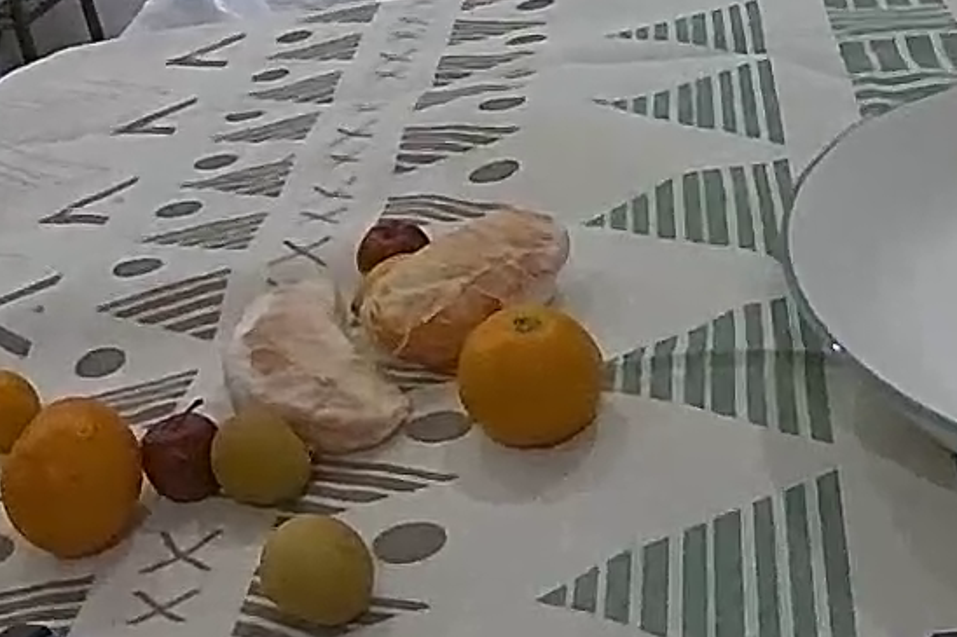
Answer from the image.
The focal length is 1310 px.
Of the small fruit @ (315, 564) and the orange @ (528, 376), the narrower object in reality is the small fruit.
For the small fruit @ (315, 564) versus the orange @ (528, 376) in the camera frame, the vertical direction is down.
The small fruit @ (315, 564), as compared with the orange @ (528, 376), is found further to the left in the image.
